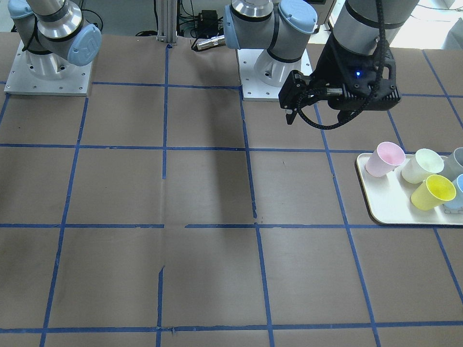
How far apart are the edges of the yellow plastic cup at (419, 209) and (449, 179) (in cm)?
10.6
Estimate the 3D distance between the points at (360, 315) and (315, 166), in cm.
39.6
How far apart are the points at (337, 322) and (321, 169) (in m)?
0.403
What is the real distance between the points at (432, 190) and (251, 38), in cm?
63.4
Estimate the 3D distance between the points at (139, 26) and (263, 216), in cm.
186.3
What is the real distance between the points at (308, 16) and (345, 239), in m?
0.611
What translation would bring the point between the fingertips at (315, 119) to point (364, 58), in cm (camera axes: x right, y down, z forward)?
0.1, -4.9, -16.4
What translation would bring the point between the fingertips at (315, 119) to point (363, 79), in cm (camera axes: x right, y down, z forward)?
-0.4, -2.0, -17.2
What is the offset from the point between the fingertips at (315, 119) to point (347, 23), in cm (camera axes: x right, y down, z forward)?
-2.7, -8.7, -17.8
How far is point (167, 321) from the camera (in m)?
0.740
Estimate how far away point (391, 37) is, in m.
0.403
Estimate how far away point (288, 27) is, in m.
0.934
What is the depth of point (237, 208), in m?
0.886
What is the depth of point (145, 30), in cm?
220.9
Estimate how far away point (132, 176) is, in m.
0.920
